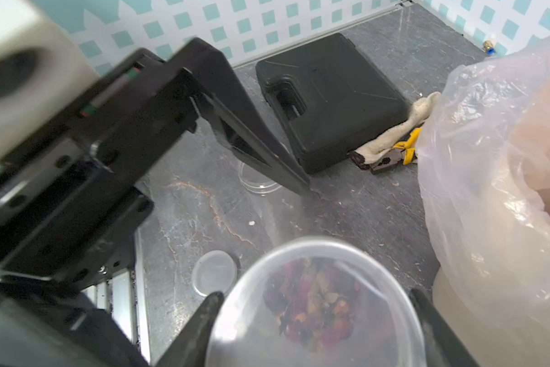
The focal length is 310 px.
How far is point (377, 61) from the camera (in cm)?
65.1
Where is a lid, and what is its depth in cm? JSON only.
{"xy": [317, 350], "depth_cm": 8.2}
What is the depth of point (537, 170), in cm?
17.1
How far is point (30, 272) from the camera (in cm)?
12.8
